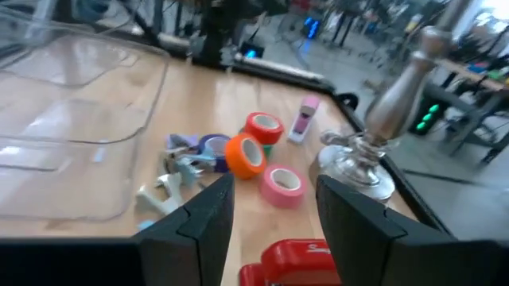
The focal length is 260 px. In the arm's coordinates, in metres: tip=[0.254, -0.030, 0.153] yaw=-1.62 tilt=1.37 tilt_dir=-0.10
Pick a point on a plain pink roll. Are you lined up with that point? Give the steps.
Plain pink roll: at (287, 199)
Where the gripper would land if lowered vertically: below the image
Gap right in the image ≈ 0.073 m
Gap up in the image ≈ 0.160 m
Image right, in the arm's axes = (cos(yaw), sin(yaw)) = (cos(-1.62), sin(-1.62)) = (-0.049, -0.999)
Image up, in the arm's axes = (-sin(yaw), cos(yaw)) = (0.999, -0.049)
Move = gap right × image right + gap up × image up = 0.073 × (-0.049, -0.999) + 0.160 × (0.999, -0.049) = (0.156, -0.081) m
Goal = tip + move = (0.254, -0.030) + (0.156, -0.081) = (0.410, -0.111) m
Distance to move = √(0.156² + (-0.081)²) = 0.176 m
Lined up (within 0.02 m)? 0.176 ≥ 0.02, so no
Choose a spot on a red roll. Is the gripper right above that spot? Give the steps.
Red roll: at (264, 127)
Where the gripper would land if lowered vertically: below the image
Gap right in the image ≈ 0.036 m
Gap up in the image ≈ 0.273 m
Image right, in the arm's axes = (cos(yaw), sin(yaw)) = (cos(-1.62), sin(-1.62)) = (-0.049, -0.999)
Image up, in the arm's axes = (-sin(yaw), cos(yaw)) = (0.999, -0.049)
Move = gap right × image right + gap up × image up = 0.036 × (-0.049, -0.999) + 0.273 × (0.999, -0.049) = (0.271, -0.049) m
Goal = tip + move = (0.254, -0.030) + (0.271, -0.049) = (0.525, -0.079) m
Distance to move = √(0.271² + (-0.049)²) = 0.275 m
Lined up (within 0.02 m)? 0.275 ≥ 0.02, so no
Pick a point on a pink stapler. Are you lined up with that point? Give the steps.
Pink stapler: at (301, 124)
Where the gripper would land if lowered vertically: below the image
Gap right in the image ≈ 0.113 m
Gap up in the image ≈ 0.343 m
Image right, in the arm's axes = (cos(yaw), sin(yaw)) = (cos(-1.62), sin(-1.62)) = (-0.049, -0.999)
Image up, in the arm's axes = (-sin(yaw), cos(yaw)) = (0.999, -0.049)
Move = gap right × image right + gap up × image up = 0.113 × (-0.049, -0.999) + 0.343 × (0.999, -0.049) = (0.337, -0.130) m
Goal = tip + move = (0.254, -0.030) + (0.337, -0.130) = (0.591, -0.160) m
Distance to move = √(0.337² + (-0.130)²) = 0.361 m
Lined up (within 0.02 m)? 0.361 ≥ 0.02, so no
